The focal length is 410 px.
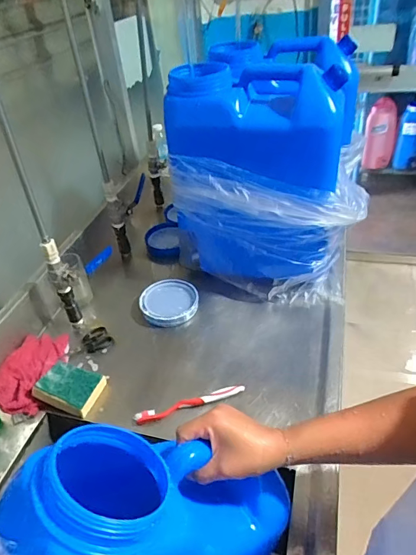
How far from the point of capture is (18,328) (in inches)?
31.14

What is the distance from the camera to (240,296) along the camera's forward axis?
0.89 m

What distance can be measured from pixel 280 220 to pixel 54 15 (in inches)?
36.99

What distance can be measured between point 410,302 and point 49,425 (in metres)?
1.92

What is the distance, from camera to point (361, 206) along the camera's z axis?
0.77 meters

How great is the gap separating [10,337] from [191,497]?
50.0cm

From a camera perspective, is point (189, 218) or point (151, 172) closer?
point (189, 218)

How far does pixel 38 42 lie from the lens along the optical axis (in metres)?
1.21

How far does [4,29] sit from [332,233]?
955mm

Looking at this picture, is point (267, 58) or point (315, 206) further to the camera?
point (267, 58)

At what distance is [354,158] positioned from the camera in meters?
0.96

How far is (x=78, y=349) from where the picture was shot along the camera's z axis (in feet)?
2.61

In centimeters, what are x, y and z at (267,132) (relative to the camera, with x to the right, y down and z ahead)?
(10.5, -25.3, 71.5)

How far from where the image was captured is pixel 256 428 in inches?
17.82

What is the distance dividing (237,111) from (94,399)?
0.56m

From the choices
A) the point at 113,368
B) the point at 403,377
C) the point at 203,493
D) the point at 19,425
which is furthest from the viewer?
the point at 403,377

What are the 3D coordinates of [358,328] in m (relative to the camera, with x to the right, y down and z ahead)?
(0.717, 0.241, 1.948)

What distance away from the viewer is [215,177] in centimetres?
76.6

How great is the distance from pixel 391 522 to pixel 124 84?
1.17m

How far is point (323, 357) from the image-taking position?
75.4 centimetres

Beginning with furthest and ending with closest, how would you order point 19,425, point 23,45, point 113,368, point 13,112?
1. point 23,45
2. point 13,112
3. point 113,368
4. point 19,425

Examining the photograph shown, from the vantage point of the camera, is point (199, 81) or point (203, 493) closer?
point (203, 493)

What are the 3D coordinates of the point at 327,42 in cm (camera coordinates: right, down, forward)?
(25.1, -49.1, 85.6)
